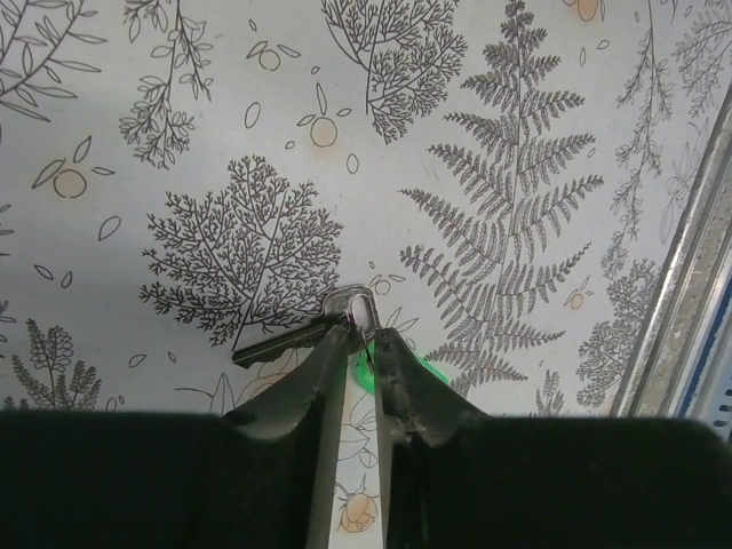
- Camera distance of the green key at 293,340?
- That's 15.2 centimeters.
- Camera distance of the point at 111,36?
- That's 11.2 centimeters.
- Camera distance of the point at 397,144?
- That's 15.3 centimeters.
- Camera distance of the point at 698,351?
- That's 26.5 centimeters.
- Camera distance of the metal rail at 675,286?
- That's 24.1 centimeters.
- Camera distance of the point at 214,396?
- That's 14.6 centimeters.
